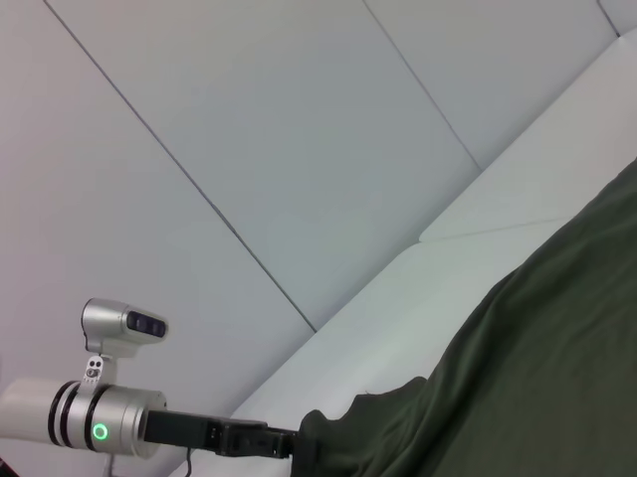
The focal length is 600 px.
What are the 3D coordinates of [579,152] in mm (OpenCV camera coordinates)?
(315, -111, 750)

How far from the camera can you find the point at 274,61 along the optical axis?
0.85 meters

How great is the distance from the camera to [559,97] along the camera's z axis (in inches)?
40.72

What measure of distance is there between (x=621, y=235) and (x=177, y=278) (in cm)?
54.2

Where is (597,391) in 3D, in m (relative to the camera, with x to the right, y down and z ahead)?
(0.164, 0.089, 0.365)

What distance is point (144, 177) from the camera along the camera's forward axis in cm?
78.8

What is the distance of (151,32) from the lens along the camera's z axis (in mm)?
790

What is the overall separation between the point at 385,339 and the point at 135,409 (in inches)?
11.76

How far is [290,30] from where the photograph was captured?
0.86m

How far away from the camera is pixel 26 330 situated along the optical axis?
73.9cm

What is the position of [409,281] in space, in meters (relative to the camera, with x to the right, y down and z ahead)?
(0.110, 0.051, 0.774)

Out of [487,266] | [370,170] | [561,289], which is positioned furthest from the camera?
[370,170]

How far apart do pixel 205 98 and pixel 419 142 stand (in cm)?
33.6

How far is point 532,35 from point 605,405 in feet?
2.72

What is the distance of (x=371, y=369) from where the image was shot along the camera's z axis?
2.068ft

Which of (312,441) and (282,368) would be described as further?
(282,368)

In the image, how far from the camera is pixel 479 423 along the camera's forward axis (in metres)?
0.40

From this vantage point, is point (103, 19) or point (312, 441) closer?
point (312, 441)

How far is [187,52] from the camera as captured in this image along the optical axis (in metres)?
0.81

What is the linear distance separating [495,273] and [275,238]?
0.34m

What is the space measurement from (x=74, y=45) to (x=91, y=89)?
57 millimetres

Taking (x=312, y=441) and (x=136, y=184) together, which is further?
(x=136, y=184)

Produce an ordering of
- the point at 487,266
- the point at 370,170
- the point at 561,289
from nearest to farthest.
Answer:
the point at 561,289
the point at 487,266
the point at 370,170
